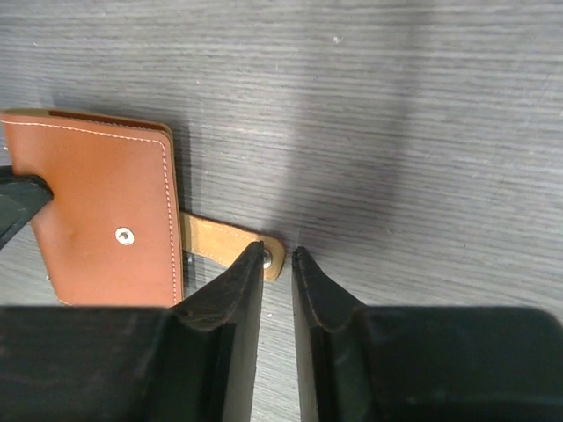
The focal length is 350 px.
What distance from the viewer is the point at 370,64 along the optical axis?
110mm

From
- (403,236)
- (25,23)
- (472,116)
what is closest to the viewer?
(472,116)

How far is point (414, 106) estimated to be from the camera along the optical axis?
0.363ft

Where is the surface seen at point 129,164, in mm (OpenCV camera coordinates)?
(-63, -19, 142)

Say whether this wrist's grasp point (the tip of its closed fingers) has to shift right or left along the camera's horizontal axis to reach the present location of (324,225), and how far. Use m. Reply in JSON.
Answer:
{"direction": "right", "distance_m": 0.020}

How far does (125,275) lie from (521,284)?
0.171m

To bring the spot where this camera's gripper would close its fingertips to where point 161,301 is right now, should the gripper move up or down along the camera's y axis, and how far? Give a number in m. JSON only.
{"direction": "down", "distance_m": 0.028}

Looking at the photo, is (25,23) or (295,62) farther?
(25,23)

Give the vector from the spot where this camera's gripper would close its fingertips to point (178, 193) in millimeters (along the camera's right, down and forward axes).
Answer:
(-46, -26, 12)

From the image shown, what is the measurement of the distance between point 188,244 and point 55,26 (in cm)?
11.2

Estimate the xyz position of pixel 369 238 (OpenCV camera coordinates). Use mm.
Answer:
(34, 11, 136)

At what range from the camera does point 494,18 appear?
9.4cm

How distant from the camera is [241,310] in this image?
0.078 m

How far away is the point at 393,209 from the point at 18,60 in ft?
0.609

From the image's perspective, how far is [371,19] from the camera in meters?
0.105

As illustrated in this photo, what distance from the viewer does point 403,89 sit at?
110mm

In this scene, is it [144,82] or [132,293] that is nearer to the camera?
[144,82]

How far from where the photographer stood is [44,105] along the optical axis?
16.9 cm

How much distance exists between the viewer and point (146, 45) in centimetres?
13.6

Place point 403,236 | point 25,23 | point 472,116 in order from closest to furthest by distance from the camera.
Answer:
point 472,116 < point 403,236 < point 25,23

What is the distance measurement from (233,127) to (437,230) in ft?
0.285

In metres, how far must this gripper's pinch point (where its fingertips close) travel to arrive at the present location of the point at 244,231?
0.017

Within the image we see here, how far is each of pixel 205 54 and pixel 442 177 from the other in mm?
97

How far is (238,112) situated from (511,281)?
118 mm

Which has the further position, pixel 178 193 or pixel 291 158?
pixel 178 193

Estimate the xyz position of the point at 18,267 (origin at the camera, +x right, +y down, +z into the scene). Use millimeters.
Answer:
(-188, 41, 243)

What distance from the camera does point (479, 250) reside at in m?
0.122
